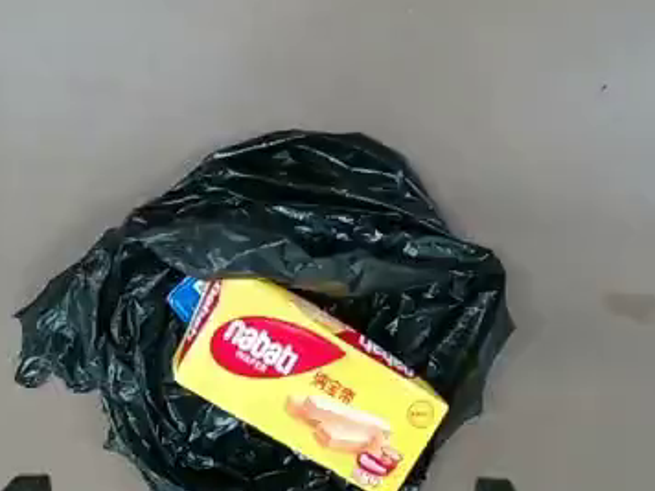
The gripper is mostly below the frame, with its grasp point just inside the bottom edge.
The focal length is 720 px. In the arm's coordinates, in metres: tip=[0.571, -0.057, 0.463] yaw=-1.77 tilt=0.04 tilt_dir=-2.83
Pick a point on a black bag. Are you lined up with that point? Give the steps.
Black bag: at (328, 216)
Spot straight below the gripper: (290, 259)
Error right in the picture: about 0.028 m
Error up in the picture: about 0.016 m
Picture right, in the arm's axes = (cos(yaw), sin(yaw)) = (cos(-1.77), sin(-1.77)) = (-0.198, -0.980)
Picture up, in the arm's axes = (-sin(yaw), cos(yaw)) = (0.980, -0.198)
Move = error right * picture right + error up * picture up = 0.028 * (-0.198, -0.980) + 0.016 * (0.980, -0.198) = (0.010, -0.031) m
Goal = tip + move = (0.571, -0.057) + (0.010, -0.031) = (0.581, -0.088) m
Length of the move = sqrt(0.010^2 + (-0.031)^2) = 0.033 m
Lined up (within 0.02 m)? 0.033 >= 0.02, so no
